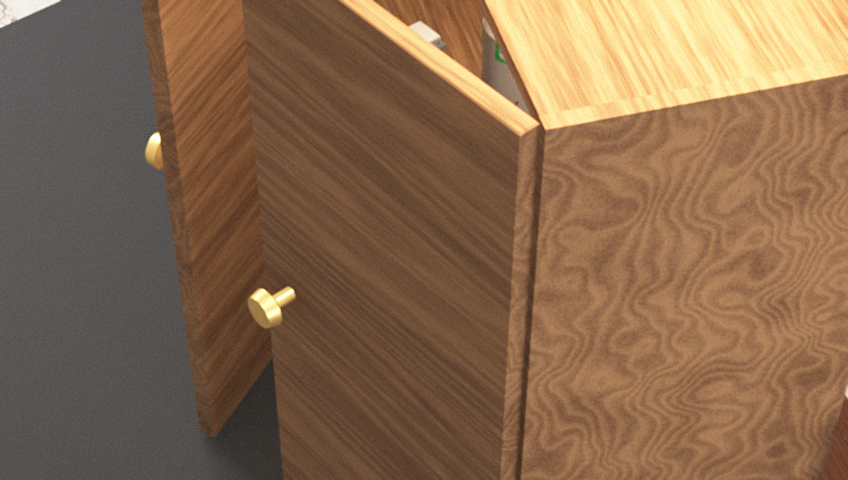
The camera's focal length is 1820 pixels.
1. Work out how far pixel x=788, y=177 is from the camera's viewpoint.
100 centimeters.
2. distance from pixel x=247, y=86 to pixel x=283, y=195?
20 centimeters.
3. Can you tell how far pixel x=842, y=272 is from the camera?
107 centimeters.
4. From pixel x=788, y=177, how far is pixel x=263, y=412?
67 centimeters.
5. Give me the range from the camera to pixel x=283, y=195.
118 centimeters.
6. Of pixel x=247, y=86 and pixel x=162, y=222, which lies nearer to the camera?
Pixel x=247, y=86.
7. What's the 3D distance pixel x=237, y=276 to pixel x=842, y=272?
55 centimeters.
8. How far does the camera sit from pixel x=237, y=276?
145 centimeters.
